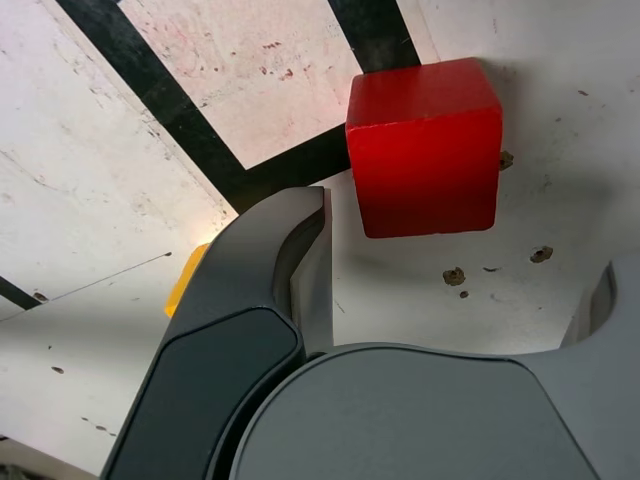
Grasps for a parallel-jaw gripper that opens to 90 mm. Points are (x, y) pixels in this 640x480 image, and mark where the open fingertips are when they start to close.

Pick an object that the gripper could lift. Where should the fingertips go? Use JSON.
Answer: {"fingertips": [[328, 146], [518, 120]]}

